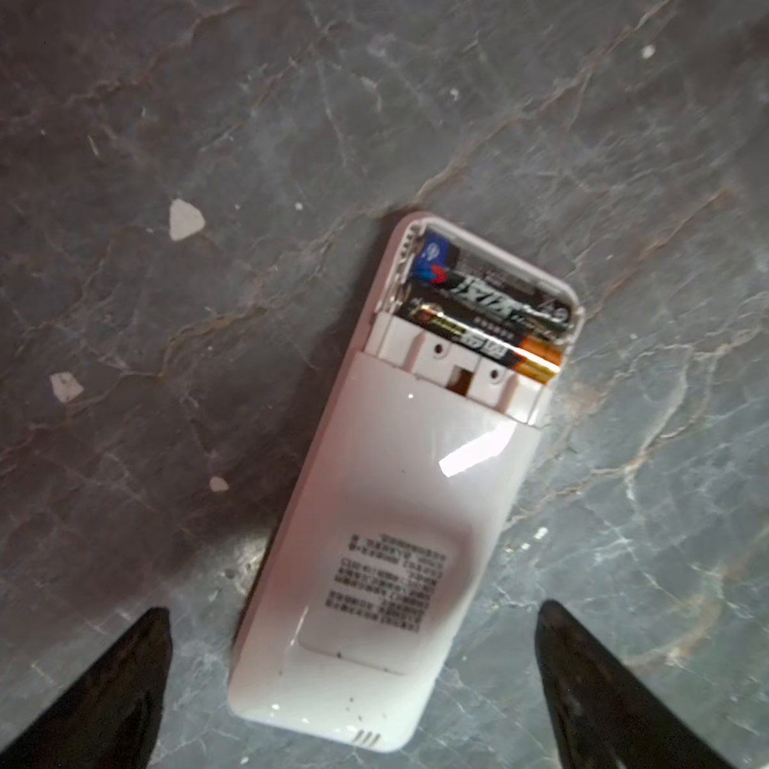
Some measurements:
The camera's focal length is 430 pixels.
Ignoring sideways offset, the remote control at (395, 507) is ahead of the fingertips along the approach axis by 2.1cm.
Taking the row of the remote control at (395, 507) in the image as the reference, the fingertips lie below it.
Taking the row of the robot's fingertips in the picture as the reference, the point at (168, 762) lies below it.
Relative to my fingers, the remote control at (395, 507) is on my right.
